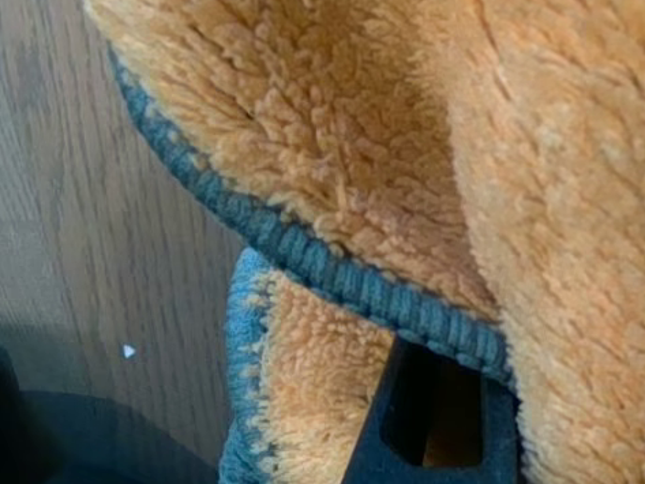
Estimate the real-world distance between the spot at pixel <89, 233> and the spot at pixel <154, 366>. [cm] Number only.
8.6

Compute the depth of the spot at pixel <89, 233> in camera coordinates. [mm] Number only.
501

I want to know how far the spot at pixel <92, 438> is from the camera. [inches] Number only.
22.4

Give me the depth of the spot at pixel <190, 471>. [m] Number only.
0.563

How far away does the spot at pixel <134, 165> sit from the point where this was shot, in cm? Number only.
47.6

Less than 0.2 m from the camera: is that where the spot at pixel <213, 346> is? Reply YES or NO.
NO

